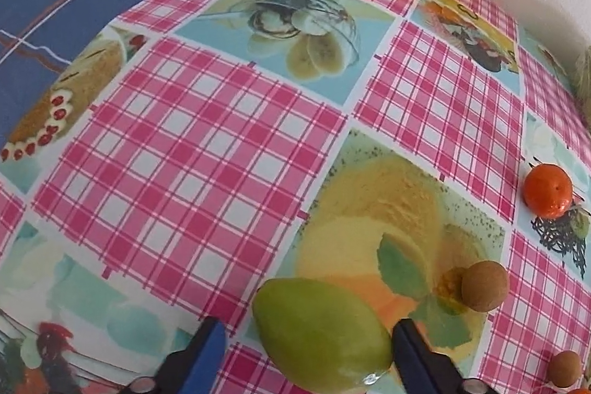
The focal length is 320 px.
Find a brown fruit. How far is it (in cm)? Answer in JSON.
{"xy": [484, 288], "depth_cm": 13.7}
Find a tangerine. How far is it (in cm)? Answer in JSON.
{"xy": [548, 186], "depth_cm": 16.0}
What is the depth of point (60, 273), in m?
0.113
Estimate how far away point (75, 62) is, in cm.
13.9
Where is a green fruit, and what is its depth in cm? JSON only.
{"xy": [330, 344], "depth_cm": 9.9}
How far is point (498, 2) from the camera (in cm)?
27.3
